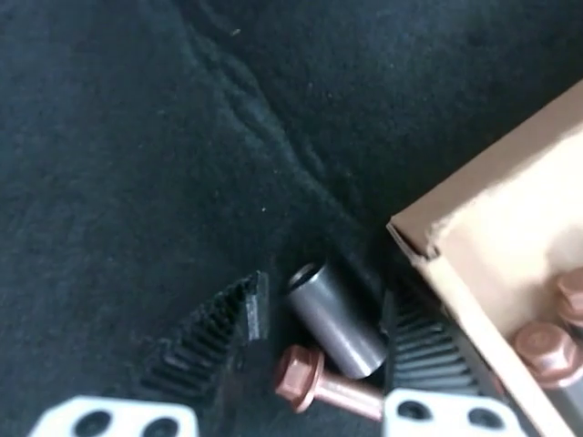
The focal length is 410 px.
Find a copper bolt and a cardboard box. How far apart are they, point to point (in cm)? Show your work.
Copper bolt: at (302, 380), depth ~ 14.0 cm
Cardboard box: at (490, 237), depth ~ 13.9 cm
Offset in the image plane ~ 8.0 cm
Depth offset = 14.0 - 13.9 = 0.1 cm
Distance = sqrt(offset in the image plane**2 + depth offset**2) = sqrt(8.0**2 + 0.1**2) = 8.0 cm
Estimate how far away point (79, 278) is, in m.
0.14
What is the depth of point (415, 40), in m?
0.13
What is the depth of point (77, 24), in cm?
13.1
